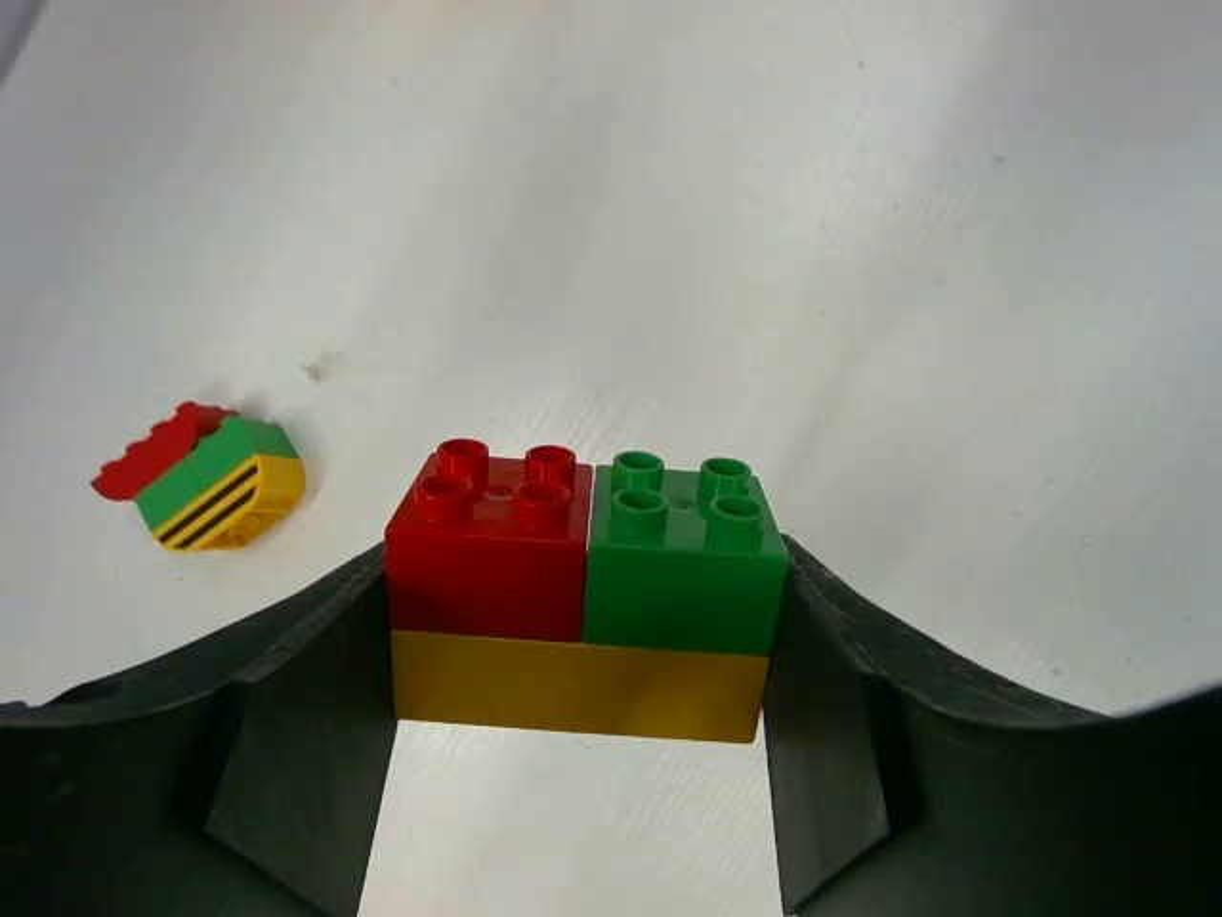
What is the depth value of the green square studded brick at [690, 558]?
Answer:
around 11.5 cm
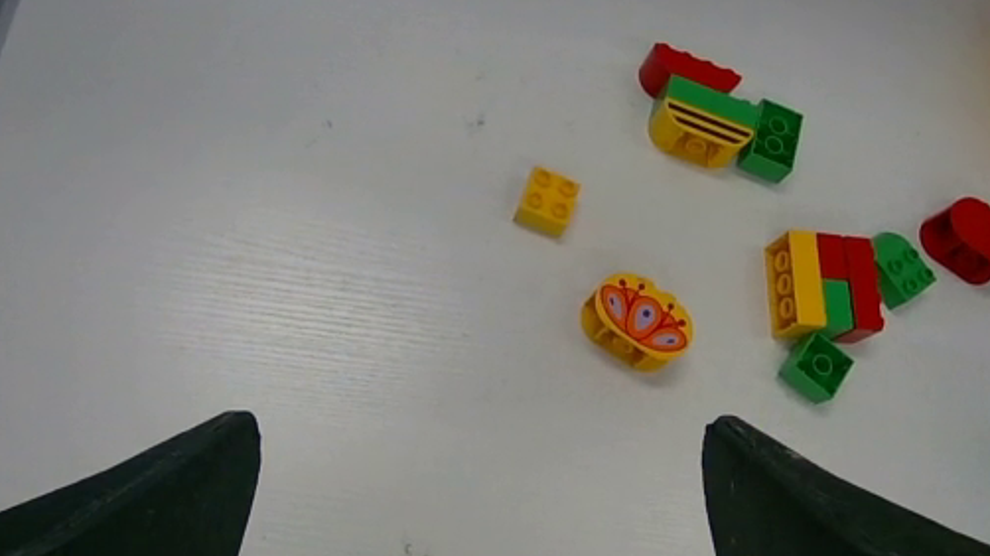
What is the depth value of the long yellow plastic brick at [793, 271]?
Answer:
around 47.7 cm
